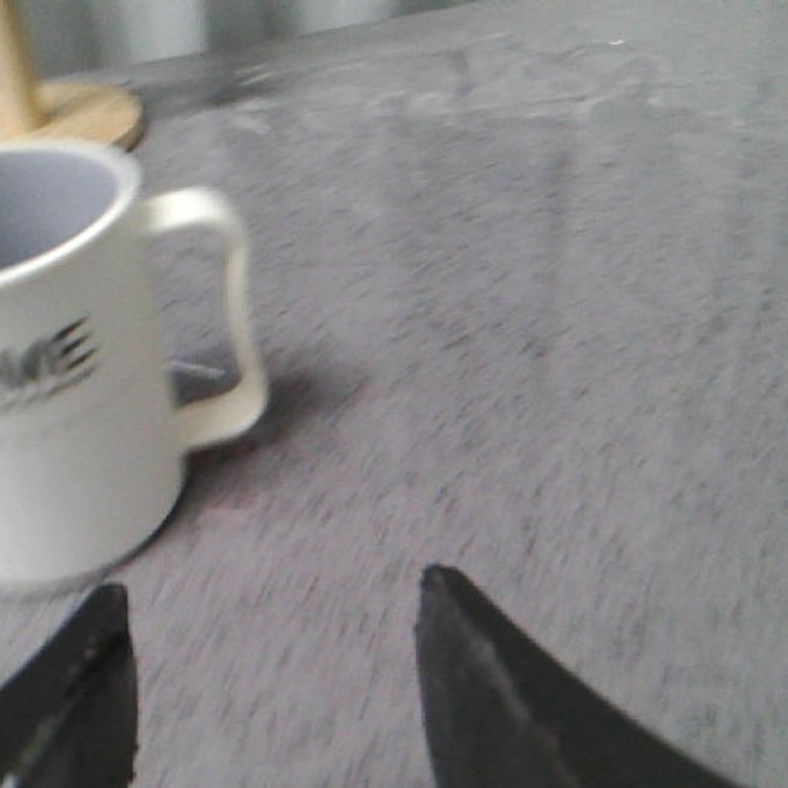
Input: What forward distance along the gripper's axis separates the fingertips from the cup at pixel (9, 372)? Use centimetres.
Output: Approx. 9 centimetres
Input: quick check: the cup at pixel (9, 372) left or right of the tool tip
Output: Left
